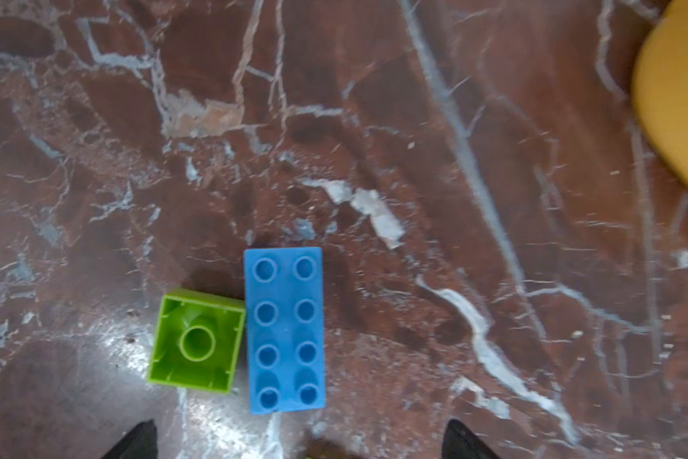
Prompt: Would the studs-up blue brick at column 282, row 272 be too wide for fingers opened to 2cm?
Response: Yep

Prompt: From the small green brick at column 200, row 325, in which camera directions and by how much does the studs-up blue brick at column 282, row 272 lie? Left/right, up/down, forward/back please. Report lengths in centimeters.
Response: right 3.2, up 1.9, forward 0.7

